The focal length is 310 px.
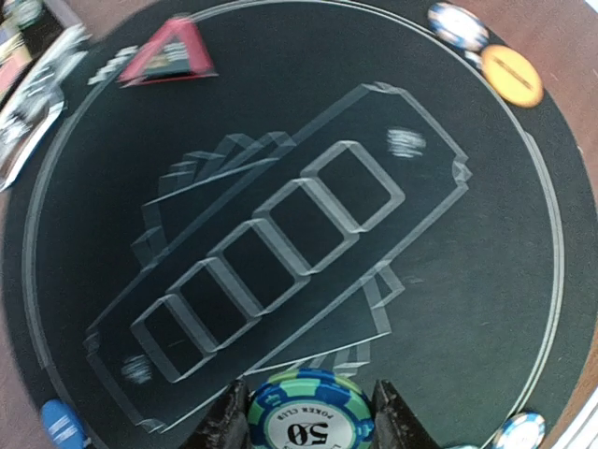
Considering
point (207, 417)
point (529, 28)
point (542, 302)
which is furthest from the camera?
point (529, 28)

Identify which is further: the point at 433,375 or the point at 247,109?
the point at 247,109

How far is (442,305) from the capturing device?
0.546ft

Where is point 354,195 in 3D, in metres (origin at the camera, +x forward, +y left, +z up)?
(0.175, -0.027, 0.021)

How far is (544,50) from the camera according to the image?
0.182 metres

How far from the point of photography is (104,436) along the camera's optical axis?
0.167 m

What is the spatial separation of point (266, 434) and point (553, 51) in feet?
1.073

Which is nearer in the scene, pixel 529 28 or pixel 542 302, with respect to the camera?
pixel 542 302

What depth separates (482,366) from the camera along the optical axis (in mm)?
161

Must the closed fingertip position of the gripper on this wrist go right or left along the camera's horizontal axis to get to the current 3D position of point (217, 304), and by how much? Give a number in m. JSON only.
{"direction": "left", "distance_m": 0.053}

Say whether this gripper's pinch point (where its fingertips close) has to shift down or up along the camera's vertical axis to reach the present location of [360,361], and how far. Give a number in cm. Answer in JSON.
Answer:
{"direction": "down", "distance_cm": 1.9}

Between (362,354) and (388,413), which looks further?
(362,354)

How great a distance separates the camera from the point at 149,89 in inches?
7.47

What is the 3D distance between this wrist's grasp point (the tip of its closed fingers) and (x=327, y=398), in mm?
15

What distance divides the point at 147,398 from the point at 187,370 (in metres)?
0.040

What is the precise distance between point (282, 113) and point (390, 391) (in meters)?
0.160

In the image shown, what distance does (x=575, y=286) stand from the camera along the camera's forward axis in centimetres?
16.1

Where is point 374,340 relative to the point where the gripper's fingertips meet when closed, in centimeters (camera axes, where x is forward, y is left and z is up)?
(7.3, -3.6, -0.6)

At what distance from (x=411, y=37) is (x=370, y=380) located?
0.738 ft

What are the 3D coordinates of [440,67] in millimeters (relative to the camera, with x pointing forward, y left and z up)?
(181, -91, 113)

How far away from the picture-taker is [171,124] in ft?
0.609

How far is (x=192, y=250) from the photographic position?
177 mm

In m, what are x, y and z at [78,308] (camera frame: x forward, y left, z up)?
(0.177, 0.160, -0.052)

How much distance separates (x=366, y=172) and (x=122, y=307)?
0.174 m

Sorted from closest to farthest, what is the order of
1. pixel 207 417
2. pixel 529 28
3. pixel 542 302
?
pixel 207 417
pixel 542 302
pixel 529 28

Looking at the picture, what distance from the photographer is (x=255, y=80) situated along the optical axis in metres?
0.185

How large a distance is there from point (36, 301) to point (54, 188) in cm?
9.0
